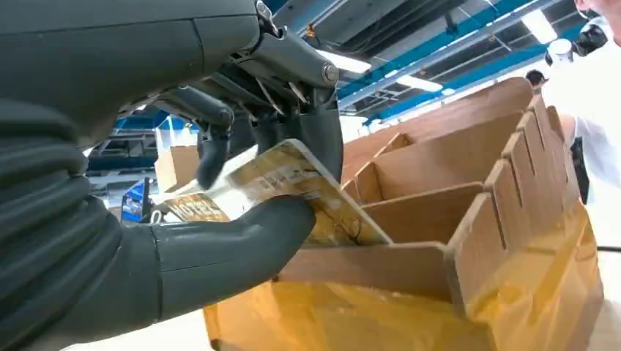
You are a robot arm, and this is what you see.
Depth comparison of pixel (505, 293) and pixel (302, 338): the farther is pixel (302, 338).
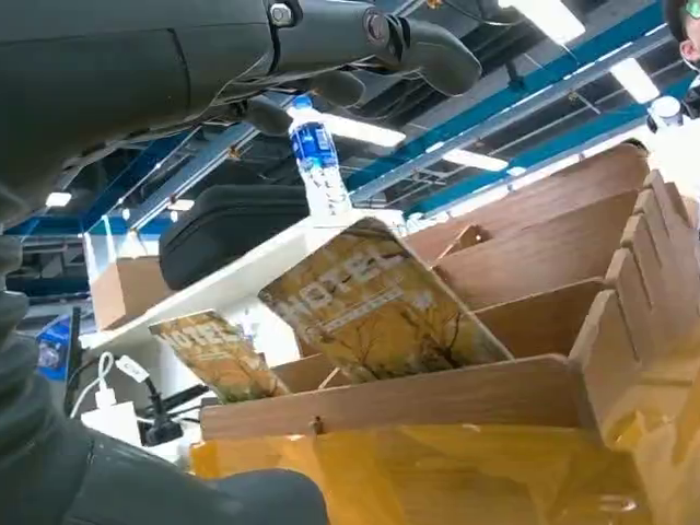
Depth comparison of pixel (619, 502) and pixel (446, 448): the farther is pixel (446, 448).
